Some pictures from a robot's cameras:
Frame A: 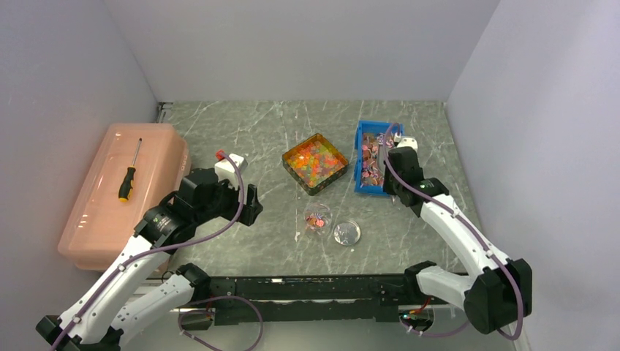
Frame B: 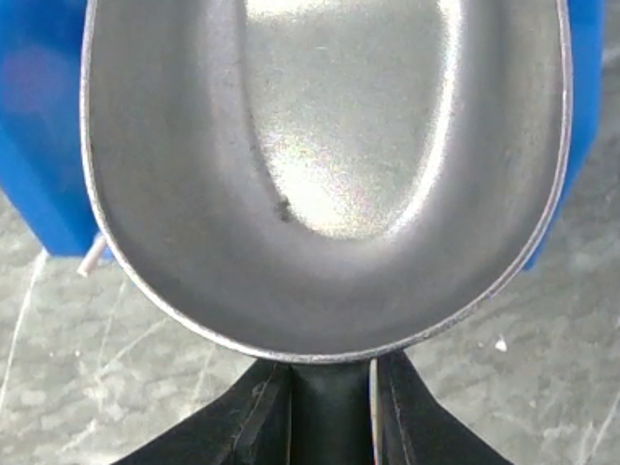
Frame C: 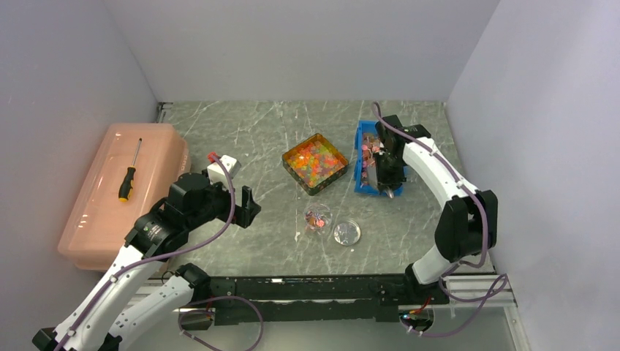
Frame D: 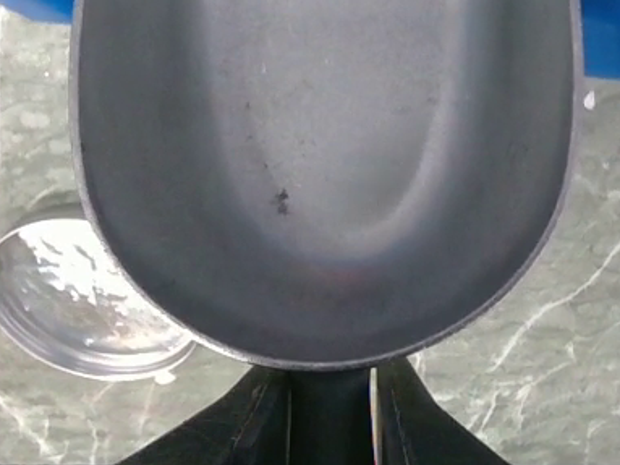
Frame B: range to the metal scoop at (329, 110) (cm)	16.0
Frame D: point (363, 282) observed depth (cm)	14.2
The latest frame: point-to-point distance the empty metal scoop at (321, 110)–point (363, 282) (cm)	3.7
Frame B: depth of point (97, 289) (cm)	28.3
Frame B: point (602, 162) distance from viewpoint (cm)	26.9
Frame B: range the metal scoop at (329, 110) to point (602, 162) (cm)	15.5
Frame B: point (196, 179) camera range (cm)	15.0
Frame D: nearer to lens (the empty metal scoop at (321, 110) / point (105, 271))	empty metal scoop at (321, 110)
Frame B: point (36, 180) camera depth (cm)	19.2
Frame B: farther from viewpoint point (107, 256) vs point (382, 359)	point (107, 256)
